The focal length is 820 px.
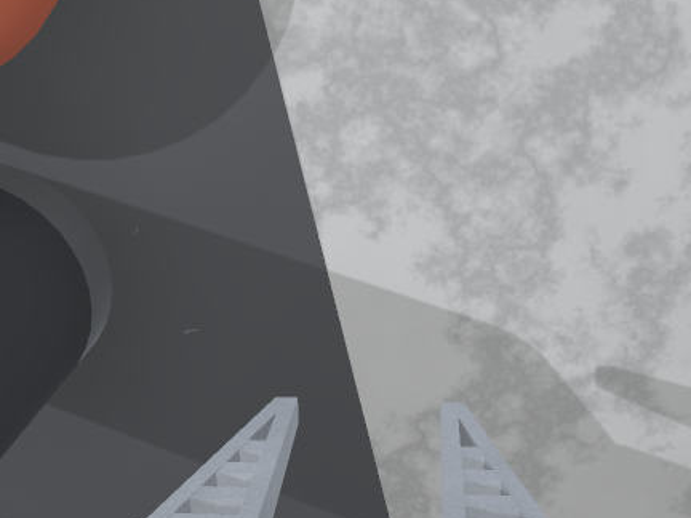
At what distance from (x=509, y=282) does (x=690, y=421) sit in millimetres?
72

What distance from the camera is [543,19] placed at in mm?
202

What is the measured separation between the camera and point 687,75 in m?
0.204

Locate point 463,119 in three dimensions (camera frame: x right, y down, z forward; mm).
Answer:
(31, -37, 214)

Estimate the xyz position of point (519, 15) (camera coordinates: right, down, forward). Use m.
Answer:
(0.044, -0.062, 0.202)

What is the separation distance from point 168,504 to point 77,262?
10.1cm

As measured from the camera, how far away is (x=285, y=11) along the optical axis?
0.208m

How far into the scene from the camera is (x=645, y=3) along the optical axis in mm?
198

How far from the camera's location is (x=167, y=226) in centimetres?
23.3

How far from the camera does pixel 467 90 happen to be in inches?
8.30

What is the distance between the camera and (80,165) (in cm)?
22.9

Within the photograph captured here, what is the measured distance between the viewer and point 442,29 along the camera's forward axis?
0.675 ft

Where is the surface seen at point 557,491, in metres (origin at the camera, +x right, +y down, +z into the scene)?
(0.066, 0.072, 0.255)

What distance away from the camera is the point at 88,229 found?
23.3 centimetres
